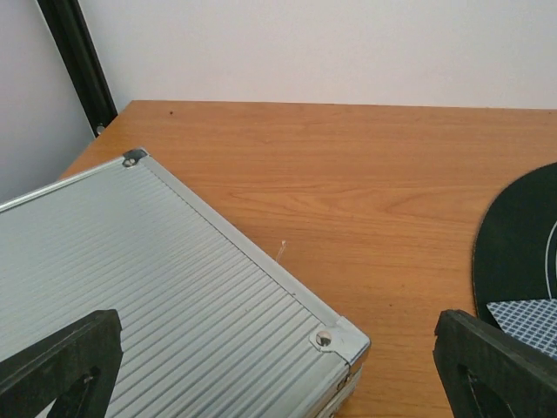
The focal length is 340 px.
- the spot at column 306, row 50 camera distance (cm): 40.4
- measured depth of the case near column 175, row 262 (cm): 16.5
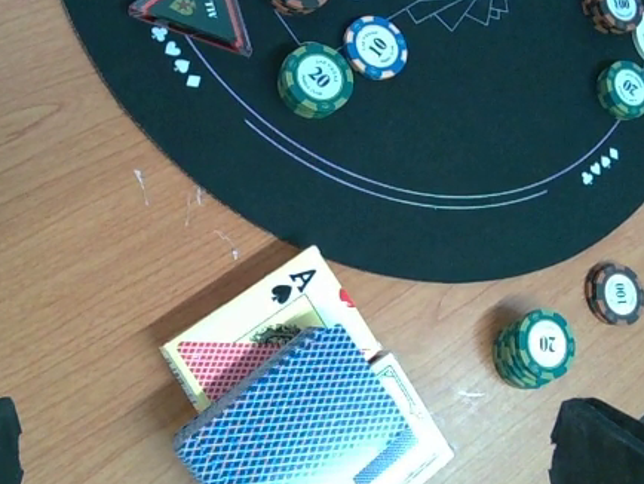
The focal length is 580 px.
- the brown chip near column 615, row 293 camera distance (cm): 38.5
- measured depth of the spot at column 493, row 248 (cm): 36.3
